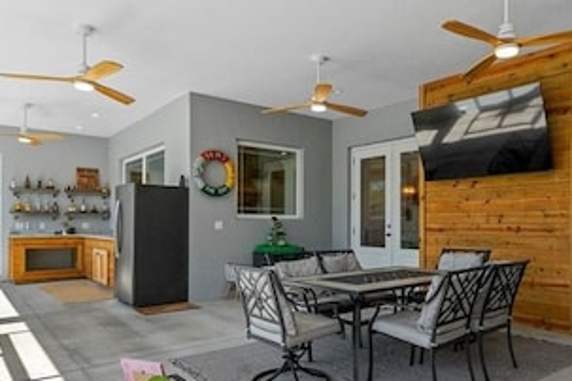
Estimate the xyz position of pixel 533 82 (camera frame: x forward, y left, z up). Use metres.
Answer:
(4.77, -2.62, 1.11)

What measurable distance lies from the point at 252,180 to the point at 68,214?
15.1 feet

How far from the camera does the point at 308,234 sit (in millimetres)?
7734

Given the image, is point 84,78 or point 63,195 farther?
point 63,195

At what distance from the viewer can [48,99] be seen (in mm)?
7286

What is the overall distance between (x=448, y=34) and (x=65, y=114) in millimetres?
6467

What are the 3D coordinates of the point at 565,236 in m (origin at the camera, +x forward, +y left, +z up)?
(4.48, -2.89, -0.49)

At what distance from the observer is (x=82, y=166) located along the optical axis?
9.92 m

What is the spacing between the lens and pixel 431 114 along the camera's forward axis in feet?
18.2

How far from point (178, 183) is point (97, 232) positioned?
404cm

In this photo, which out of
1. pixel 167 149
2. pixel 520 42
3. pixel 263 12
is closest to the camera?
pixel 520 42

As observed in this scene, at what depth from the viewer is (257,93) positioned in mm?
6672

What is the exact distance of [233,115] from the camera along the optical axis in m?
7.03

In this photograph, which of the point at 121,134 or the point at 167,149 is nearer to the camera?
the point at 167,149

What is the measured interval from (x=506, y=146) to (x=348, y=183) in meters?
3.30

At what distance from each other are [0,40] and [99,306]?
3.33 meters

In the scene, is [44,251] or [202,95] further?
[44,251]

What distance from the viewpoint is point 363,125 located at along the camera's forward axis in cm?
766

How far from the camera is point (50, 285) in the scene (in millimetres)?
8269

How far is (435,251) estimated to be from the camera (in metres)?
5.79

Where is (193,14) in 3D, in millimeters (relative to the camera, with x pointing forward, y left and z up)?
(4278, 788, 1517)

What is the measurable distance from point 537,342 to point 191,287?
4398 millimetres

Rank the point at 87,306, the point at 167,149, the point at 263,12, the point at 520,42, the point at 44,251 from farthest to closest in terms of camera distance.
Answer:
1. the point at 44,251
2. the point at 167,149
3. the point at 87,306
4. the point at 263,12
5. the point at 520,42
